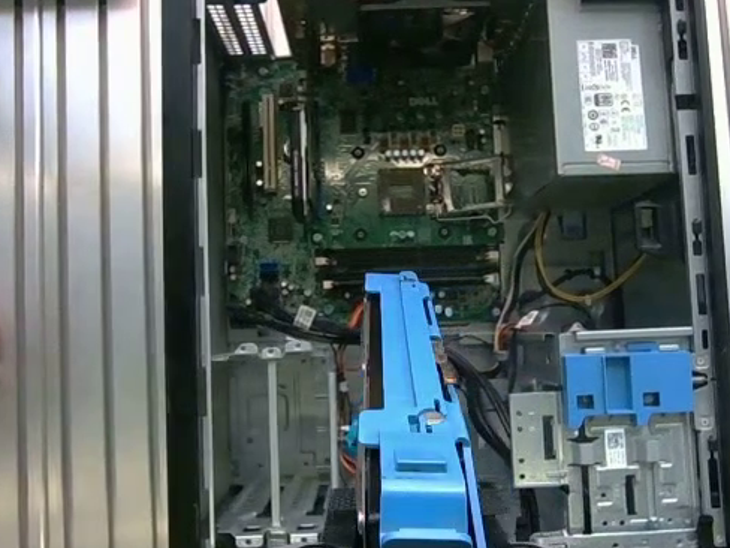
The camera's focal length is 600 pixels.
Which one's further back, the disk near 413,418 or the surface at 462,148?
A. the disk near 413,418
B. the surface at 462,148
B
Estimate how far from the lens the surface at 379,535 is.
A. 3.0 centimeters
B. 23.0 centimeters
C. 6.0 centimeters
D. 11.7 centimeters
D
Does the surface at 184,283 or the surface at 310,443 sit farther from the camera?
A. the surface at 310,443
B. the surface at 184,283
A
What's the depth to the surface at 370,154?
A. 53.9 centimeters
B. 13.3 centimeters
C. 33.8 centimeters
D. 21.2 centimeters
A
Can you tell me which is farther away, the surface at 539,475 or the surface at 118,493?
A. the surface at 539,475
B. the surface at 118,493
B
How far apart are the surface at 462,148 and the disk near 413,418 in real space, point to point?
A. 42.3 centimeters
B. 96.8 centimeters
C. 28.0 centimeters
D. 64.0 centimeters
A
